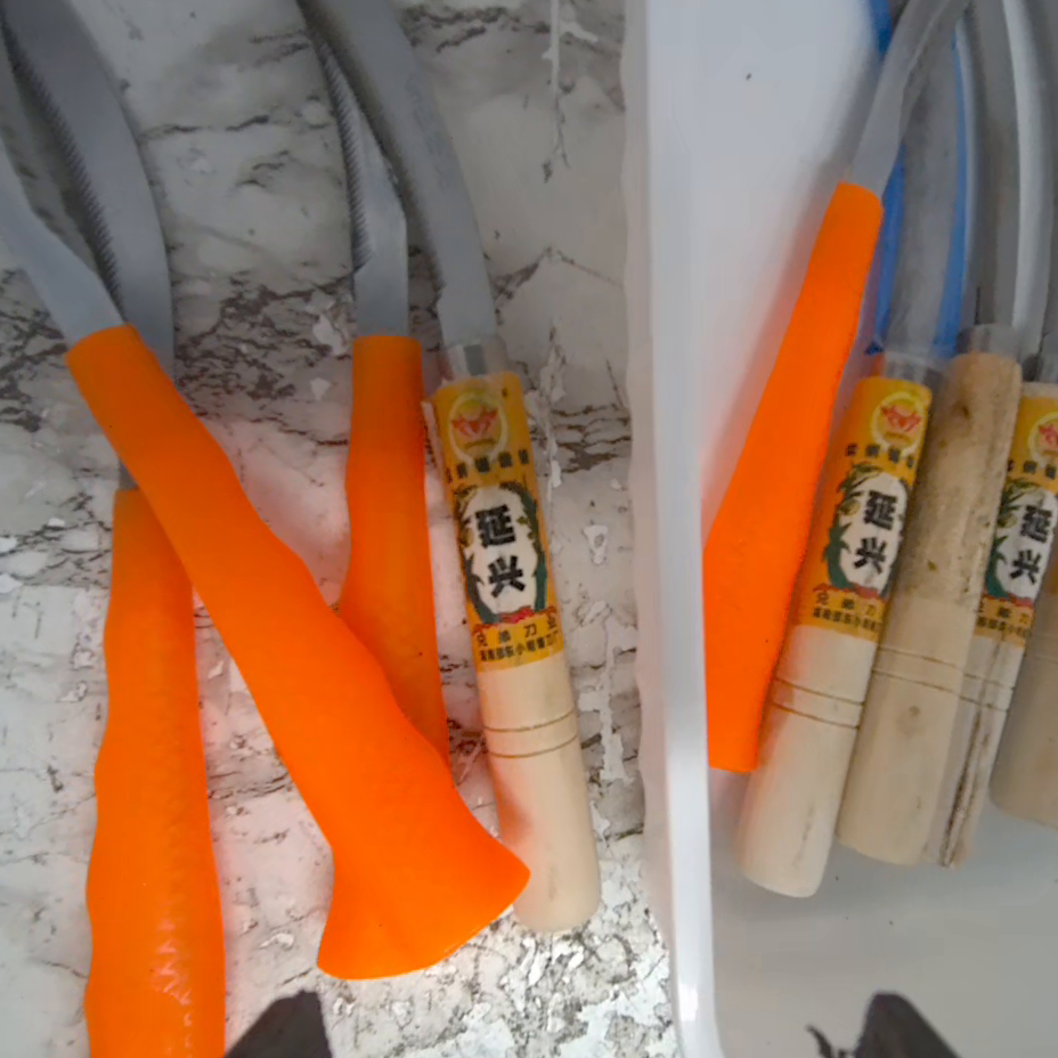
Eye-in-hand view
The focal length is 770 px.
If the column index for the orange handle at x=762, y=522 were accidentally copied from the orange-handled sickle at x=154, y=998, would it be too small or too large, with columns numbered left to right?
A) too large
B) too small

B) too small

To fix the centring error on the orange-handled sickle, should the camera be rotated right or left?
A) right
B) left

B) left

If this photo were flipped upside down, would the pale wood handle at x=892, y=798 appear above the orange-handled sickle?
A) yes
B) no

B) no

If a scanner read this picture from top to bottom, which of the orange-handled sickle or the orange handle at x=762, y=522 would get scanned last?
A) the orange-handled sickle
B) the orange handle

A) the orange-handled sickle

